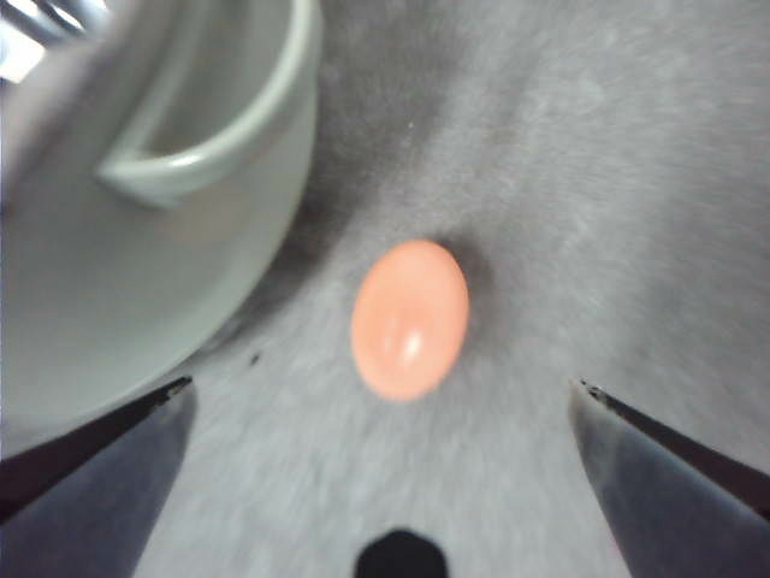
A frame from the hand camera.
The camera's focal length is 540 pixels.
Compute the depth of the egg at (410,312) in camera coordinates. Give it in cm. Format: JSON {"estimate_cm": 19.2}
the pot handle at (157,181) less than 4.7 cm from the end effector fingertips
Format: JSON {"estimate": false}
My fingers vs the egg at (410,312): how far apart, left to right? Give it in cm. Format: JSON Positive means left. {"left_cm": -0.6}
